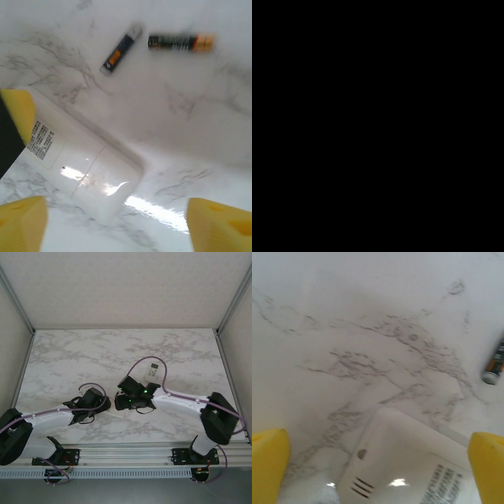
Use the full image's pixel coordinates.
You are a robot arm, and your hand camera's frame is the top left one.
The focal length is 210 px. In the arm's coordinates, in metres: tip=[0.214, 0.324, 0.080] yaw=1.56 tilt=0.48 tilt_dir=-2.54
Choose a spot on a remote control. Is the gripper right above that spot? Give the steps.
Remote control: at (83, 168)
Going straight down, the gripper lands at: (143, 171)
Offset right in the image ≈ -0.043 m
Offset up in the image ≈ 0.003 m
Image right, in the arm's axes = (cos(yaw), sin(yaw)) = (cos(1.56), sin(1.56)) = (0.011, 1.000)
Image up, in the arm's axes = (-sin(yaw), cos(yaw)) = (-1.000, 0.011)
Move = offset right × image right + offset up × image up = -0.043 × (0.011, 1.000) + 0.003 × (-1.000, 0.011) = (-0.003, -0.043) m
Target = tip + move = (0.214, 0.324) + (-0.003, -0.043) = (0.211, 0.281) m
Length of the move = √((-0.003)² + (-0.043)²) = 0.043 m
Lined up (within 0.02 m)? 0.043 ≥ 0.02, so no
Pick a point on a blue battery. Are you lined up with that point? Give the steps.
Blue battery: at (120, 50)
Going straight down, the gripper lands at: (143, 171)
Offset right in the image ≈ -0.016 m
Offset up in the image ≈ 0.091 m
Image right, in the arm's axes = (cos(yaw), sin(yaw)) = (cos(1.56), sin(1.56)) = (0.011, 1.000)
Image up, in the arm's axes = (-sin(yaw), cos(yaw)) = (-1.000, 0.011)
Move = offset right × image right + offset up × image up = -0.016 × (0.011, 1.000) + 0.091 × (-1.000, 0.011) = (-0.091, -0.015) m
Target = tip + move = (0.214, 0.324) + (-0.091, -0.015) = (0.123, 0.309) m
Length of the move = √((-0.091)² + (-0.015)²) = 0.092 m
Lined up (within 0.02 m)? 0.092 ≥ 0.02, so no
